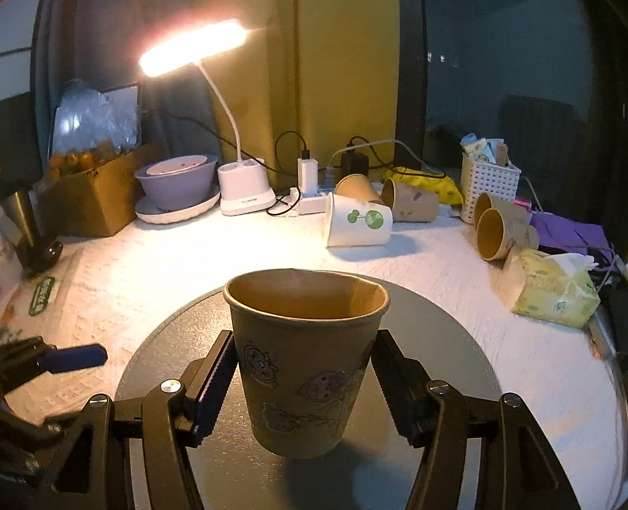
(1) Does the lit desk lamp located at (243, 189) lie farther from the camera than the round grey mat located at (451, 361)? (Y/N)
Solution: Y
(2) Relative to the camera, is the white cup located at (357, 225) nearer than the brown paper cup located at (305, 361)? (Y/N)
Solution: N
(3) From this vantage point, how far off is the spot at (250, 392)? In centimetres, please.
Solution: Estimated at 10.0 centimetres.
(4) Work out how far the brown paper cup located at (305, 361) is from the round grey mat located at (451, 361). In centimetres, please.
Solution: Looks like 17.0 centimetres.
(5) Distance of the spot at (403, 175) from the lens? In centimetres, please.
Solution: About 44.3 centimetres.
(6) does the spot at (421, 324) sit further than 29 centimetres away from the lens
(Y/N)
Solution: N
